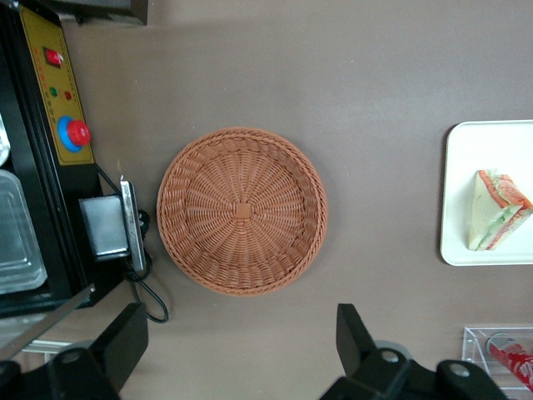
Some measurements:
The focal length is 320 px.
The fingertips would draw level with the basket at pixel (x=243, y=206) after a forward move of 42 centimeters.
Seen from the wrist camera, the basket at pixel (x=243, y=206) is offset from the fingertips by 3 centimeters to the left.
